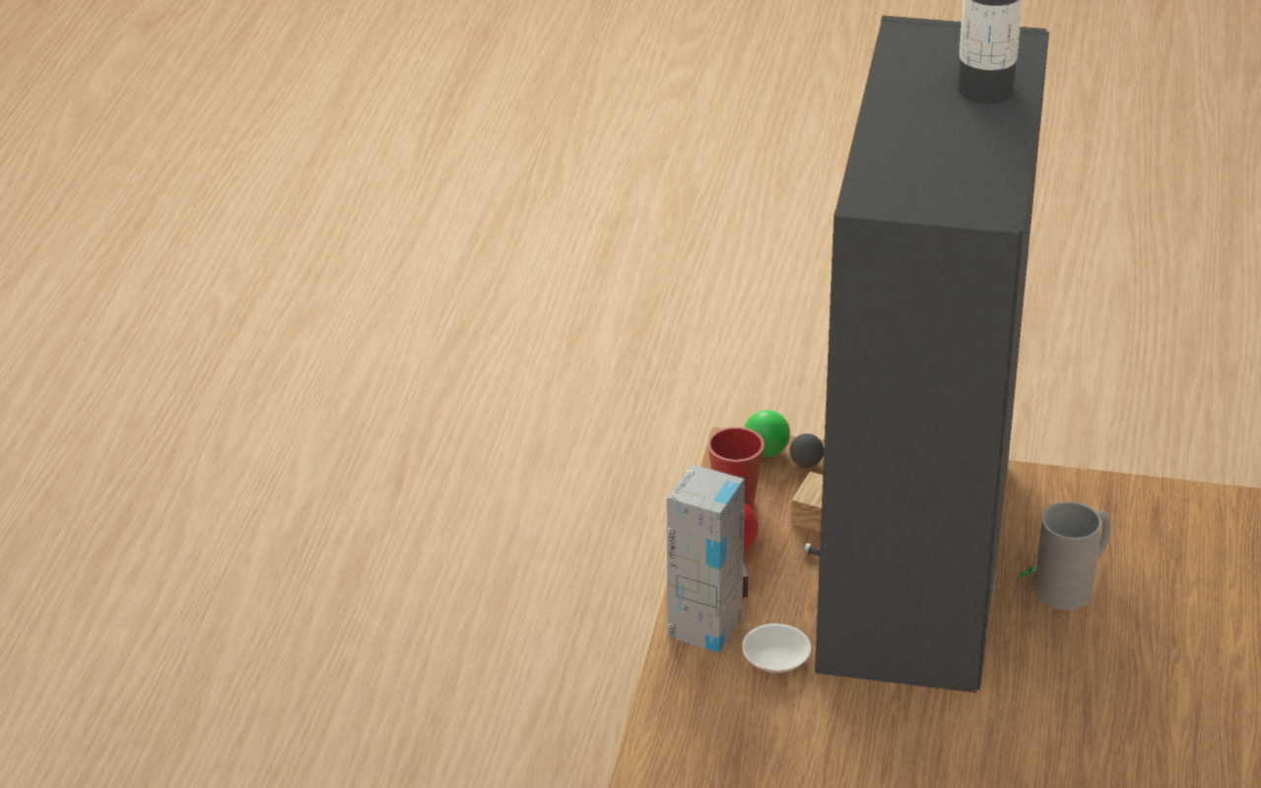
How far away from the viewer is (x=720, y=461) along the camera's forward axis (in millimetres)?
3082

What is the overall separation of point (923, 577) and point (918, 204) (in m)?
0.45

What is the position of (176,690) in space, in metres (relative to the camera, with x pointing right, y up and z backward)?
(-0.667, -0.437, -3.811)

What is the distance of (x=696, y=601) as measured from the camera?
2.91 metres

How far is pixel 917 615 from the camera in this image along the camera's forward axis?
283.4 centimetres

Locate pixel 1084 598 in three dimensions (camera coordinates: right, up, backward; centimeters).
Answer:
(52.4, -23.6, -299.2)

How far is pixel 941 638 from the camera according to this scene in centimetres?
284.8

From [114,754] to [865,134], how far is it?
5.338ft

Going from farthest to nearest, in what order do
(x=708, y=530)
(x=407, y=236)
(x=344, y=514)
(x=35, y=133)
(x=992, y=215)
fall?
(x=35, y=133)
(x=407, y=236)
(x=344, y=514)
(x=708, y=530)
(x=992, y=215)

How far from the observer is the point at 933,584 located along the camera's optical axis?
2804 millimetres

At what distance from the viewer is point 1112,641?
2.95m

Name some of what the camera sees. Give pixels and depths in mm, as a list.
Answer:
- ball (770, 430): 3191 mm
- box (704, 558): 2868 mm

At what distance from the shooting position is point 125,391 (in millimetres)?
4404

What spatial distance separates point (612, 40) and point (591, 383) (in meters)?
1.19

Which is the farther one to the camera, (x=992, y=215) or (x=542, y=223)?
(x=542, y=223)

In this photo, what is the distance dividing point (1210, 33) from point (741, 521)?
9.251 ft

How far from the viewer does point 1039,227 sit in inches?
188.04

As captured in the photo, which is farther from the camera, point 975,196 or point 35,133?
point 35,133
